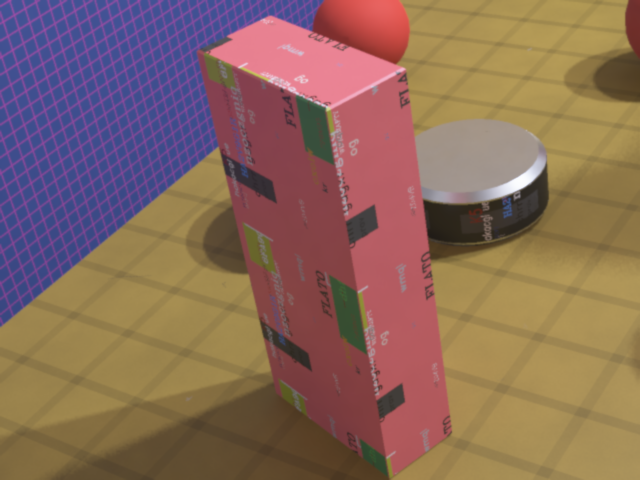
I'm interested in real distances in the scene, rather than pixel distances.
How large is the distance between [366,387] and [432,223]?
17.2 centimetres

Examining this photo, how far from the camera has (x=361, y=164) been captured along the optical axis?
443mm

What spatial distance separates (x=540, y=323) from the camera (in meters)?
0.59

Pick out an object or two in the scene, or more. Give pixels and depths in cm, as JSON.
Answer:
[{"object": "can", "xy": [481, 181], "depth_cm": 64.3}]

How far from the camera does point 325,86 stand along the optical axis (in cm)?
43.6

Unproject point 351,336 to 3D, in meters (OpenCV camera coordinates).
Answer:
(0.013, 0.039, 0.489)

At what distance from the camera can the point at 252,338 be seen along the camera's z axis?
621mm

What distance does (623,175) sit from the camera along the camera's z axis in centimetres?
69.0

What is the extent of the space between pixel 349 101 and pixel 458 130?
0.894ft

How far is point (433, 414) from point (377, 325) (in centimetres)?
6.7

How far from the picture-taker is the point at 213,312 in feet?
2.11

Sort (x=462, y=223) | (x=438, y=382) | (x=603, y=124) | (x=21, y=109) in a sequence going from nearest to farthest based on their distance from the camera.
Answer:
1. (x=438, y=382)
2. (x=462, y=223)
3. (x=603, y=124)
4. (x=21, y=109)

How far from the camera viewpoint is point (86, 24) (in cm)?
89.9

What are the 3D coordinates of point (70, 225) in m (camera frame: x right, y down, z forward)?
(-0.191, -0.011, 0.929)

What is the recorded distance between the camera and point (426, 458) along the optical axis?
532mm

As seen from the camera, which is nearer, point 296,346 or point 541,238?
point 296,346

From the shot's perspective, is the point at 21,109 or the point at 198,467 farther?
the point at 21,109

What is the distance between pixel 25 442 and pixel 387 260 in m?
0.22
